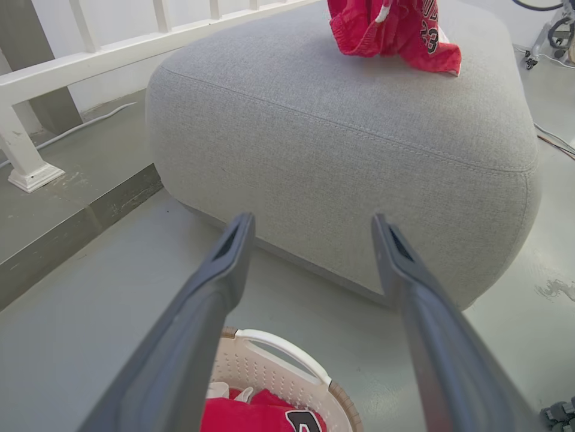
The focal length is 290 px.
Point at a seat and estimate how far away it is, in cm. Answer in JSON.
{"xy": [338, 138], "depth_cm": 31.4}
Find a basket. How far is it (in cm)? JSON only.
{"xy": [278, 366], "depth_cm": 31.3}
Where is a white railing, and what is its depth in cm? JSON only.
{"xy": [9, 84], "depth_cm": 44.2}
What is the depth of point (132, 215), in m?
0.595
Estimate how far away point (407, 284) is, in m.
0.081
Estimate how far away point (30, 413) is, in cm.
34.6
